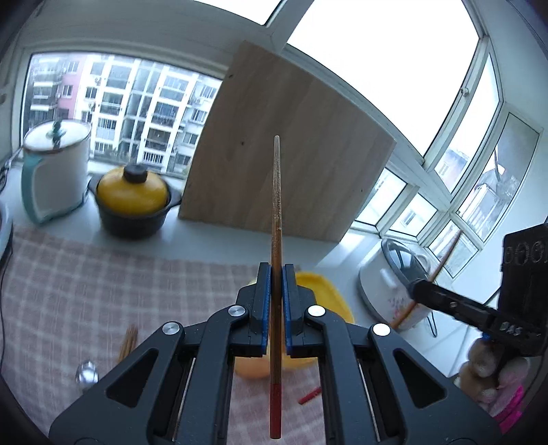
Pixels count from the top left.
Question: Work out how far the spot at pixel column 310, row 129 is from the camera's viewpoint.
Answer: 18.2 inches

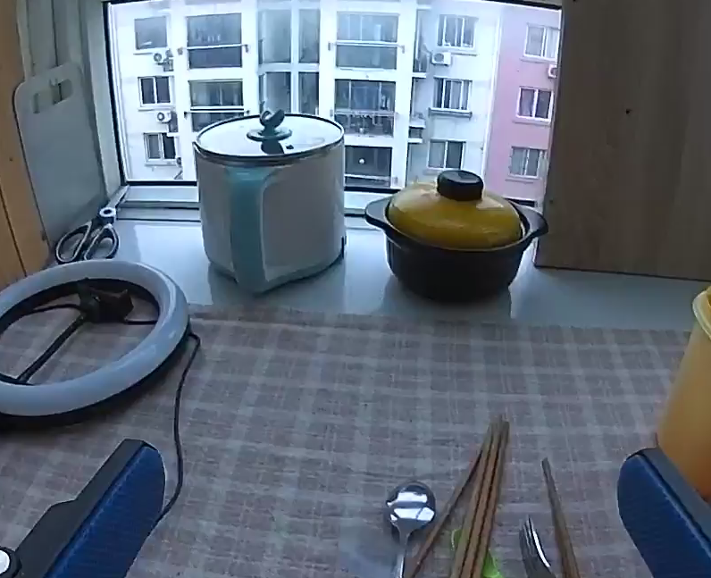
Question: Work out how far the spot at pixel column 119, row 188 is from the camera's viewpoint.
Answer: 31.1 inches

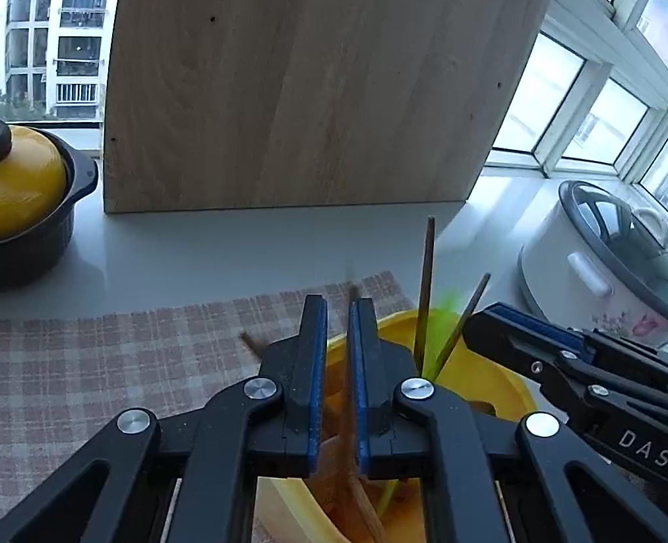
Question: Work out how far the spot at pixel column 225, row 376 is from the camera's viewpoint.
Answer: 12.3 inches

